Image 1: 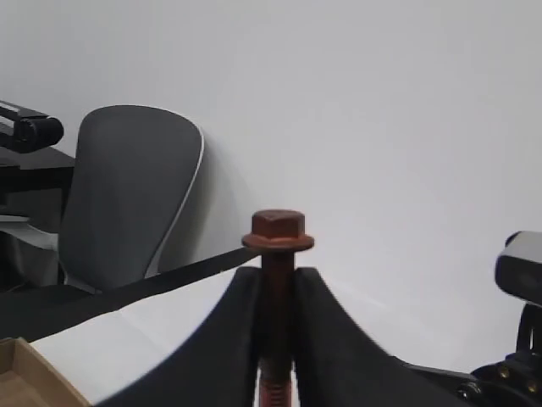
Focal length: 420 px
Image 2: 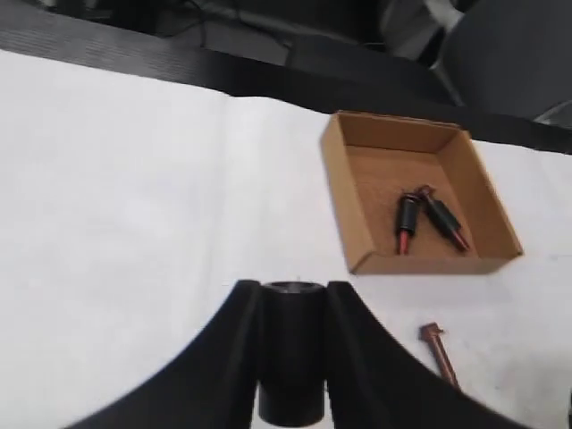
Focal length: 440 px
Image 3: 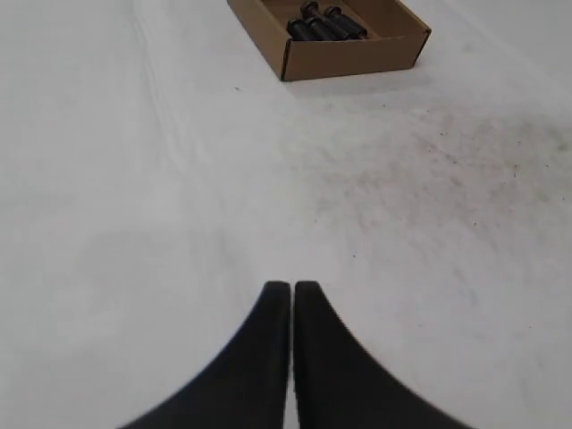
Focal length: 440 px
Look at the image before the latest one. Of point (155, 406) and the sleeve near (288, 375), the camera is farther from the sleeve near (288, 375).
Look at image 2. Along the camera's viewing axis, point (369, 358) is 80 mm out.
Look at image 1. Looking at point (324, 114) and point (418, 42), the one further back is point (324, 114).
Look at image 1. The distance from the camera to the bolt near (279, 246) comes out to 106 mm.
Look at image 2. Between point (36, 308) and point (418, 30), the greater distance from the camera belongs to point (418, 30).
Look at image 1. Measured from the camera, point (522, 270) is 187 mm away.
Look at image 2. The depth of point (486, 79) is 1003 mm.
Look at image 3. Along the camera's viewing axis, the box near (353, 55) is 398 mm out.
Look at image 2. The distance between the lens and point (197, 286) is 317 mm.
